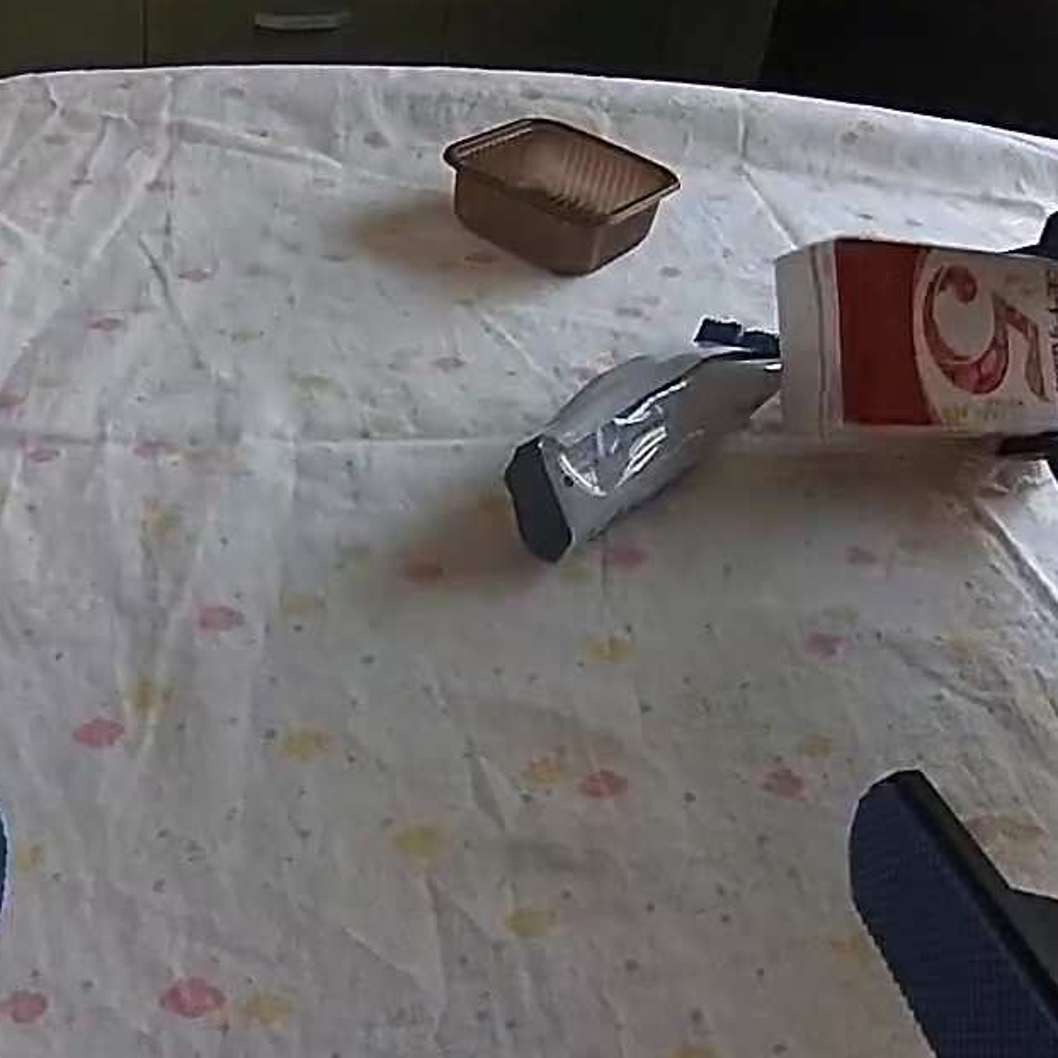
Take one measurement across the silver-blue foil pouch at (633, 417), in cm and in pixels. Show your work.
Actual size ≈ 3.4 cm
Edges: (602, 374), (678, 479)
Size in the image = √((678 - 602)² + (479 - 374)²) = 130 px
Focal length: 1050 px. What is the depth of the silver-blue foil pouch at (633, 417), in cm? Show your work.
Distance = focal length · actual size / size in the image = 1050 · 3.4 / 130 = 27.5 cm
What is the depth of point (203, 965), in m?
0.17
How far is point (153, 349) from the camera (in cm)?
29.5
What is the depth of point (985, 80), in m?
1.03
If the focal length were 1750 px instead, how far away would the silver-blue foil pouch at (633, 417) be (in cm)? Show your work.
Distance = focal length · actual size / size in the image = 1750 · 3.4 / 130 = 45.8 cm
